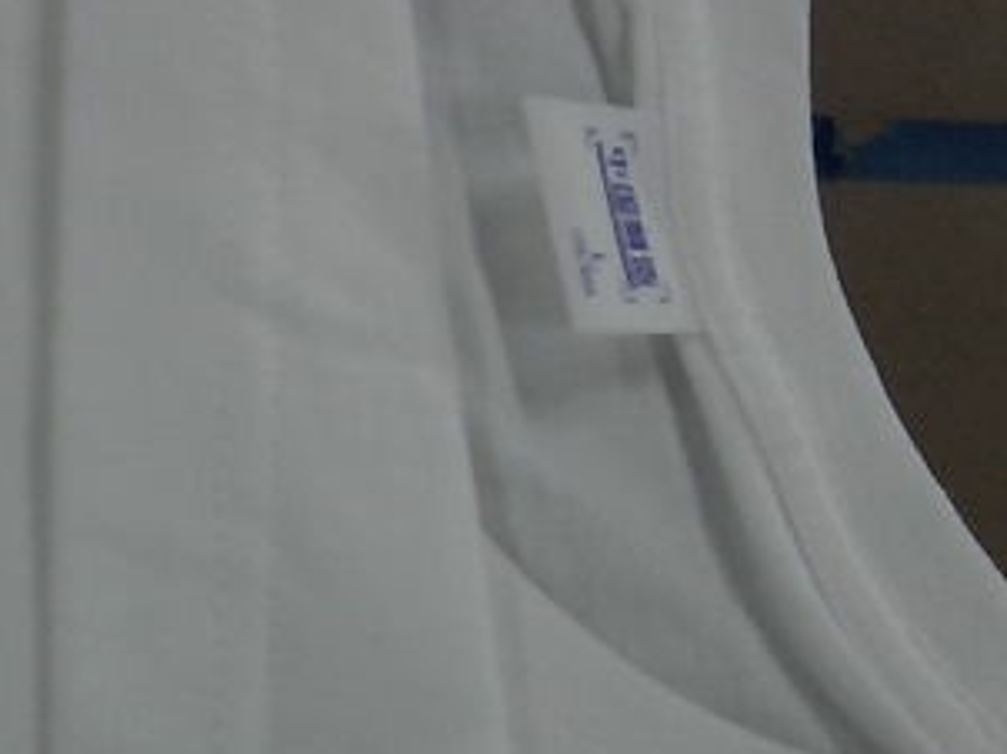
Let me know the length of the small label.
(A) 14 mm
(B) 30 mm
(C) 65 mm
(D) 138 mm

B

